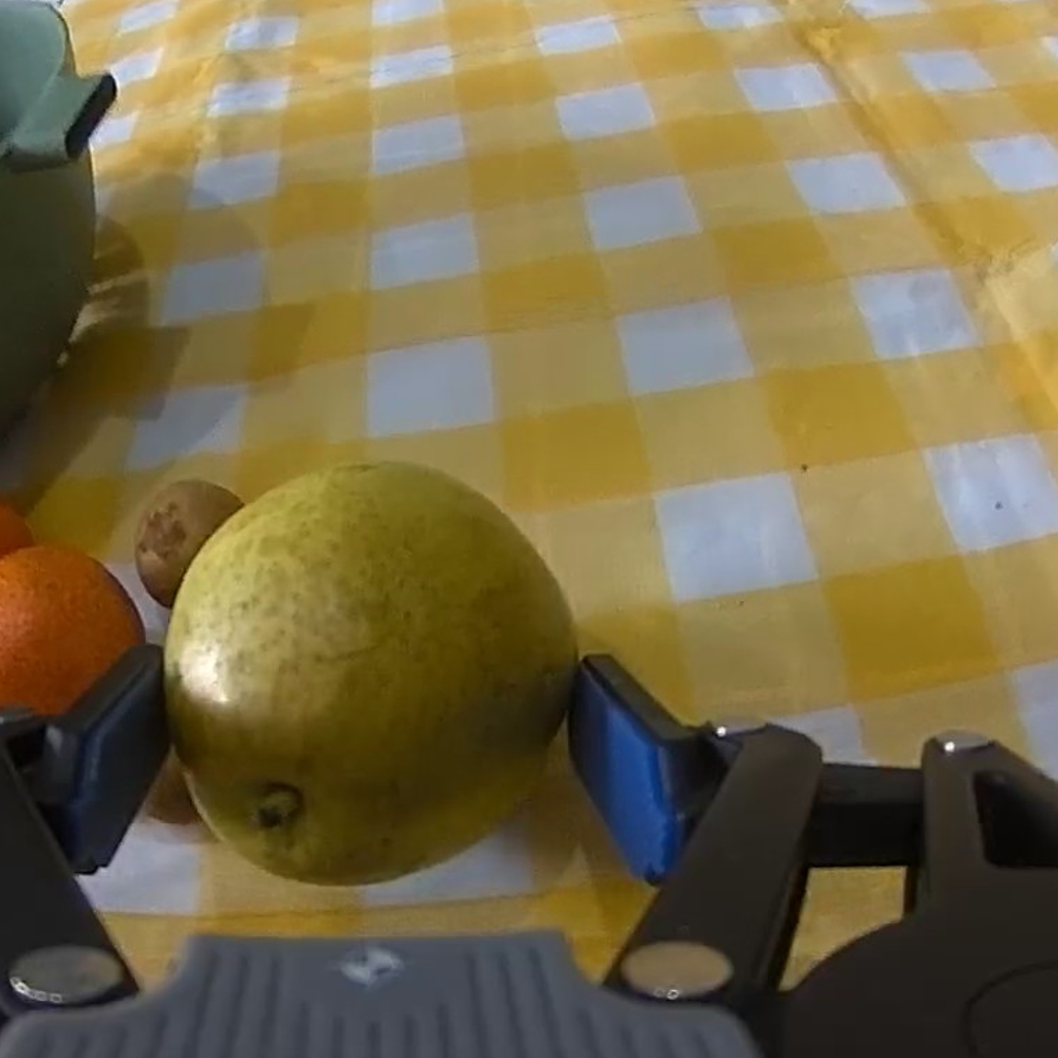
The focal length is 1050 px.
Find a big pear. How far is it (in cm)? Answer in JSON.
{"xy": [364, 665], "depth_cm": 11.7}
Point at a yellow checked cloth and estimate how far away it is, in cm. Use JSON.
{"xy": [875, 267], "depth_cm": 24.2}
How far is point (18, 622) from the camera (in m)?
0.18
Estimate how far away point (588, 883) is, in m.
0.16
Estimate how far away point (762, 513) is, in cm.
20.4
